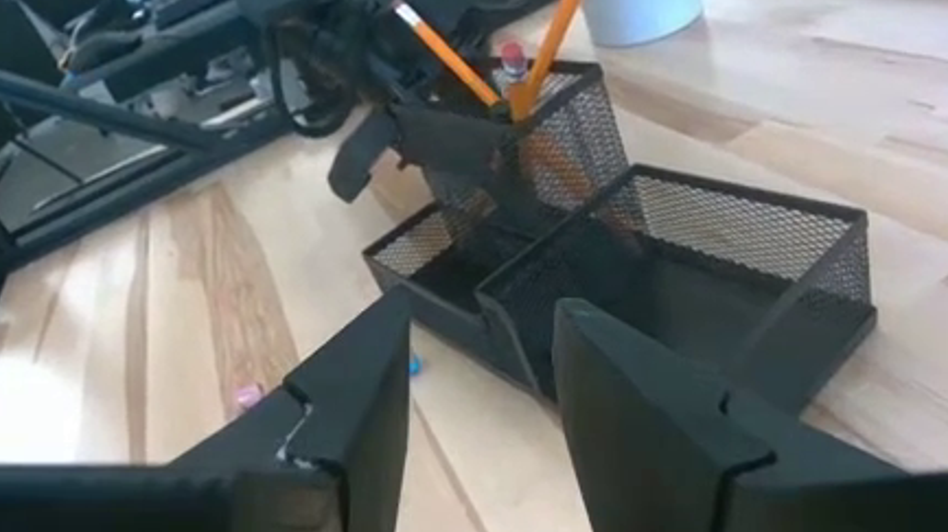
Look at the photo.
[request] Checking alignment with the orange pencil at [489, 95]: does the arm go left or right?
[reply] Right.
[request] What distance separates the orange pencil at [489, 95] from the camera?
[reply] Around 0.337 m.
